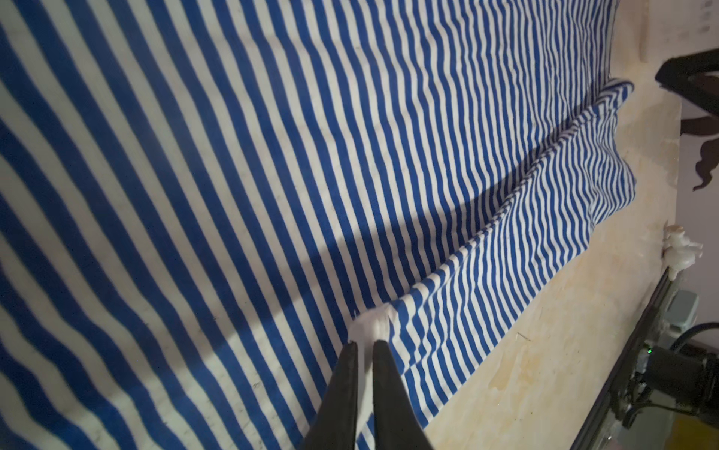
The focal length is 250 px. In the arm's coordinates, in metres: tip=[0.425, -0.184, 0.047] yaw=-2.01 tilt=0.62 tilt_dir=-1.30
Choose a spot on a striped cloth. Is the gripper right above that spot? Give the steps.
Striped cloth: at (258, 163)
Spot straight below the gripper: (323, 318)
Gap right in the picture ≈ -0.029 m
Gap up in the picture ≈ 0.071 m
Picture right, in the arm's axes = (cos(yaw), sin(yaw)) = (cos(-2.01), sin(-2.01)) = (-0.425, -0.905)
Picture up, in the arm's axes = (-sin(yaw), cos(yaw)) = (0.905, -0.425)
Move = gap right * picture right + gap up * picture up = -0.029 * (-0.425, -0.905) + 0.071 * (0.905, -0.425) = (0.077, -0.004) m
Goal = tip + move = (0.425, -0.184) + (0.077, -0.004) = (0.502, -0.188) m
Length of the move = sqrt(0.077^2 + (-0.004)^2) = 0.077 m
Lined up (within 0.02 m)? 0.077 >= 0.02, so no
